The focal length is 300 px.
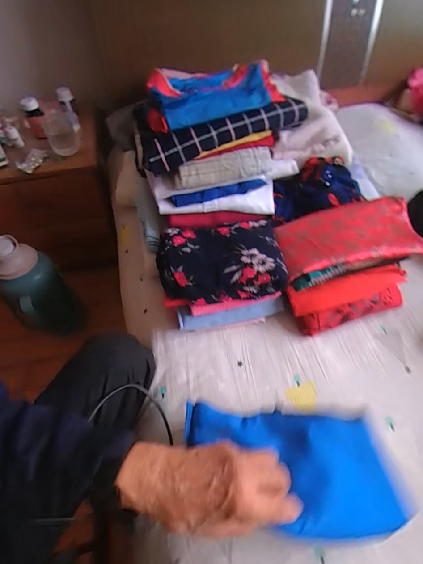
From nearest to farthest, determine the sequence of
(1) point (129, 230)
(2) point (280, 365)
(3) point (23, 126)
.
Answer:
1. (2) point (280, 365)
2. (1) point (129, 230)
3. (3) point (23, 126)

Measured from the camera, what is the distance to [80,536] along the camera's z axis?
664 mm

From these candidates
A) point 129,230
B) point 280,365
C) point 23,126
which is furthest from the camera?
point 23,126

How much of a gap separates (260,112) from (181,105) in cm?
14.7

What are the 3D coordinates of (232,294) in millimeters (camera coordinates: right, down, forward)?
(37, 22, 533)

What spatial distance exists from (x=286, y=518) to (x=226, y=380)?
252 millimetres

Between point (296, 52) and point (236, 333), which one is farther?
point (296, 52)

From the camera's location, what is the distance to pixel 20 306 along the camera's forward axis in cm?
80.9

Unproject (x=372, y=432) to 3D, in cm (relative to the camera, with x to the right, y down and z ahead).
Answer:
(24.6, 23.1, 45.6)

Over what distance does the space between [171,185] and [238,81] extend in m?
0.23

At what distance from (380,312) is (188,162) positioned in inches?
19.06

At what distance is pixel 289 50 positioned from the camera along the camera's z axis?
77.9cm

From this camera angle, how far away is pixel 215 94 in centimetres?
55.4

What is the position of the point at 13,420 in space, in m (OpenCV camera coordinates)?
(-0.201, 0.141, 0.303)

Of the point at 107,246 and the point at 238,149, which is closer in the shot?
the point at 238,149

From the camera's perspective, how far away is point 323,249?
0.55 meters

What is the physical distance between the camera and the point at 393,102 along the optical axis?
1127 mm

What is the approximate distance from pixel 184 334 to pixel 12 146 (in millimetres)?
795

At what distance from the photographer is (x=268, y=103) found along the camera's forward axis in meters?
0.56

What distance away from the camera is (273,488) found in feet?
0.94

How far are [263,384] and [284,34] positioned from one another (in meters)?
0.79

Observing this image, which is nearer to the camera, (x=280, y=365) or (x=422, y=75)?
(x=280, y=365)

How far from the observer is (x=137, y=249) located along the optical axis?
72.0cm
